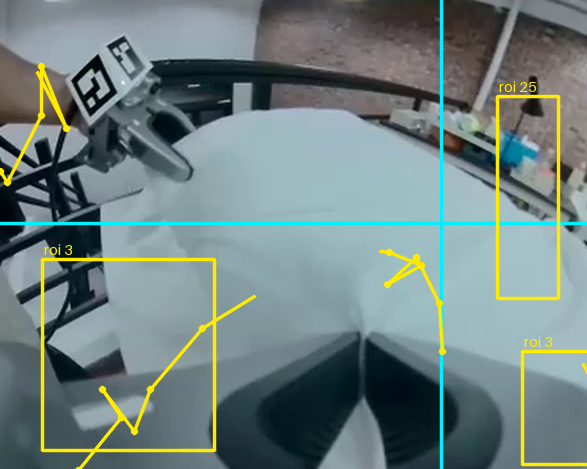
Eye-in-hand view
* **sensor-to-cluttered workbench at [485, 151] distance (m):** 0.85
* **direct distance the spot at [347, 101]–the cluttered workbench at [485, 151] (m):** 3.46
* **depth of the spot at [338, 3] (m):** 3.05
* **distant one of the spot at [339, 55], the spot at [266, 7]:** spot at [266, 7]
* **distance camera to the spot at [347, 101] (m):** 3.71
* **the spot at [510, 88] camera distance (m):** 1.71
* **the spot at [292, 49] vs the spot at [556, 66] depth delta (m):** 3.08
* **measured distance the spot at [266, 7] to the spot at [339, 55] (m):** 2.93
